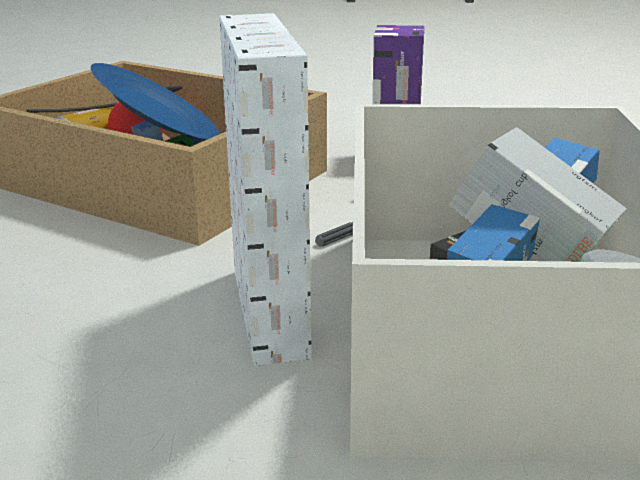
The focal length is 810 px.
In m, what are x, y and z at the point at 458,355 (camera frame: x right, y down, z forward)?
(0.101, 0.084, 0.588)

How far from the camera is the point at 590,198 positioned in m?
0.716

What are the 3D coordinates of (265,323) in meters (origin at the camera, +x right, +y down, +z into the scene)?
(-0.049, 0.076, 0.729)

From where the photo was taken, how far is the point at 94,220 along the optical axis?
104.9 cm

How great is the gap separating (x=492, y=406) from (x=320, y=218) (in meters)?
0.487

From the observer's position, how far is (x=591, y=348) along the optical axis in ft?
1.904

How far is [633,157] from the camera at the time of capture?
0.844 meters

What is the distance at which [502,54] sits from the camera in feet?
6.249

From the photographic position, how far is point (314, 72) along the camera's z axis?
175.9 cm

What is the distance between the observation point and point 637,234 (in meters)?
0.828

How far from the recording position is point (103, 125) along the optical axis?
3.971 feet

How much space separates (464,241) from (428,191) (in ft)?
0.850

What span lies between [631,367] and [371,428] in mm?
197

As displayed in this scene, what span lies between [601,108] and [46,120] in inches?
26.94

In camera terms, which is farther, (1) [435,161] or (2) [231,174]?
(1) [435,161]

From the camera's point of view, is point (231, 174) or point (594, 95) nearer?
point (231, 174)

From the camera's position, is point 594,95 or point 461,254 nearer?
point 461,254
